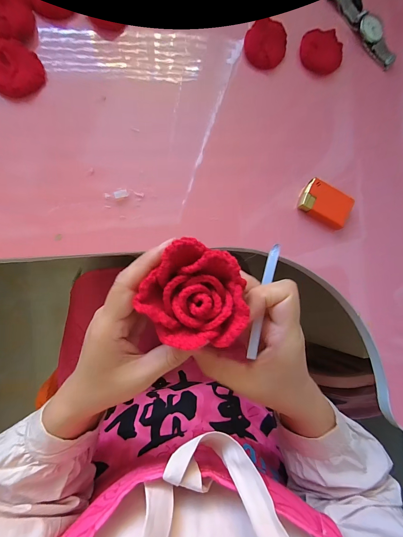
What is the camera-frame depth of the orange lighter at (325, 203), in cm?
29.9
